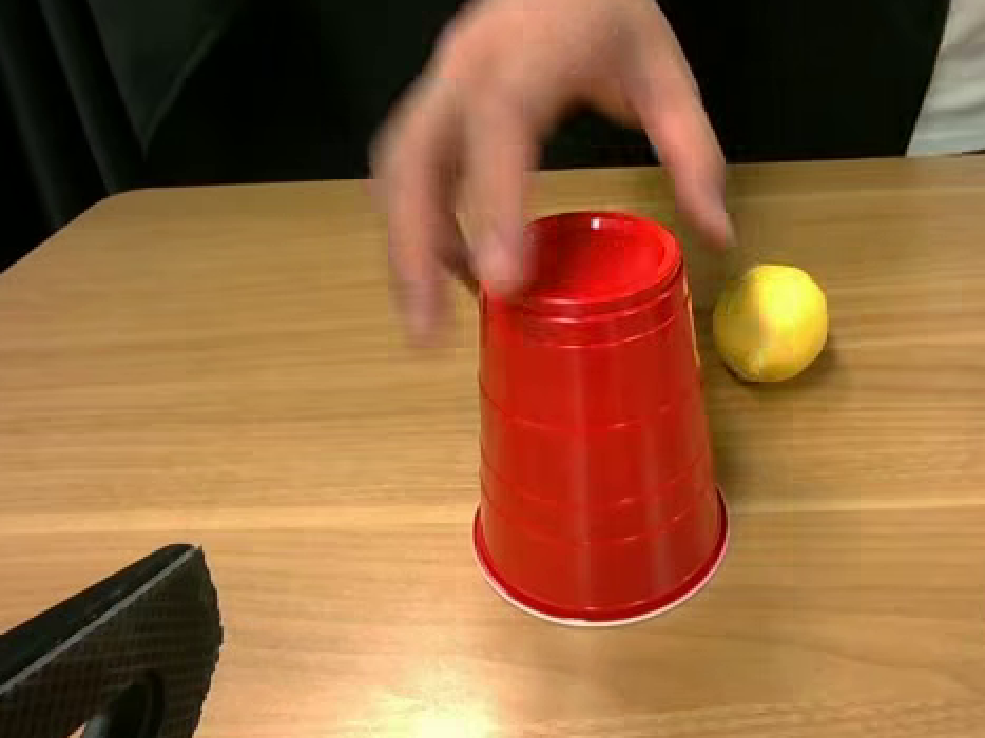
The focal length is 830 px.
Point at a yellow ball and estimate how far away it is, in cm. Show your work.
Pixel: (770, 325)
Endpoints: (756, 382), (784, 265)
Size in the image = √((784 - 756)² + (382 - 265)²) = 120 px
Physical size ≈ 5.3 cm
Distance = focal length × physical size / size in the image = 830 × 5.3 / 120 = 36.7 cm
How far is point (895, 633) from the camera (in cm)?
26.0
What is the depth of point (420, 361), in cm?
40.9
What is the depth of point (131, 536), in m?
0.315
